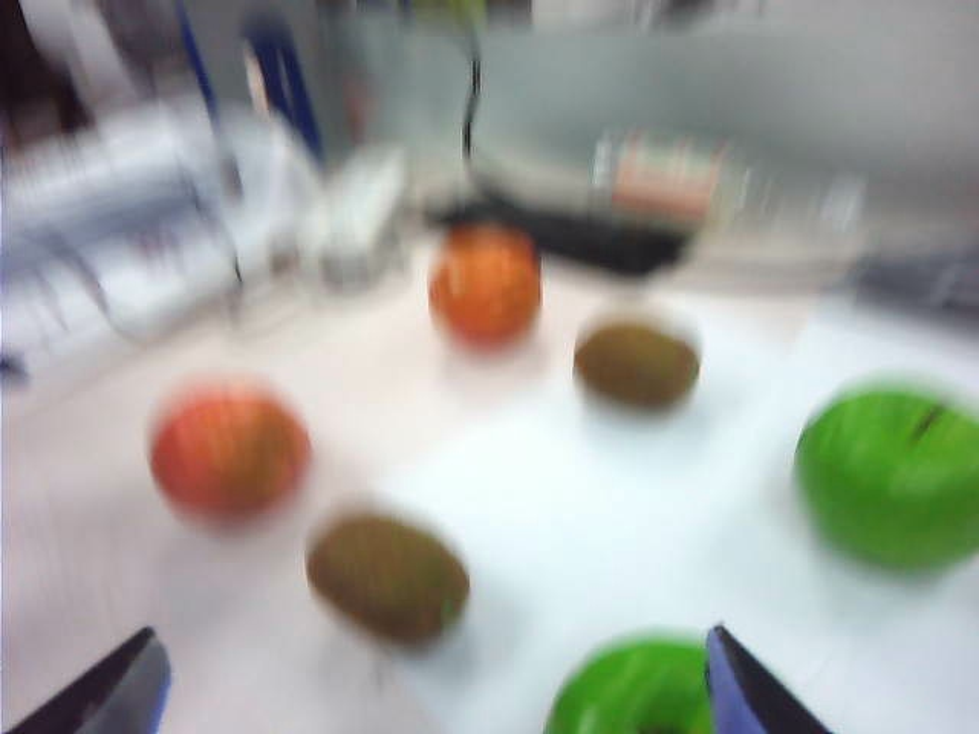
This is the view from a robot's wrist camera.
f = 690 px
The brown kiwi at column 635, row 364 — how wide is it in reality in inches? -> 1.8 inches
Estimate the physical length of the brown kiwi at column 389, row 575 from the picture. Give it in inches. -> 2.6 inches
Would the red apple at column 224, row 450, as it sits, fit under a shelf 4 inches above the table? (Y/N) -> Y
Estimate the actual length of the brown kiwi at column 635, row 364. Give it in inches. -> 2.6 inches
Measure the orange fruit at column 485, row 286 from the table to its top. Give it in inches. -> 2.7 inches
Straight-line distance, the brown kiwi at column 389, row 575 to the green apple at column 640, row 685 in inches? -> 4.2 inches
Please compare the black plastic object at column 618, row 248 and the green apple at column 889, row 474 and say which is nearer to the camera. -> the green apple
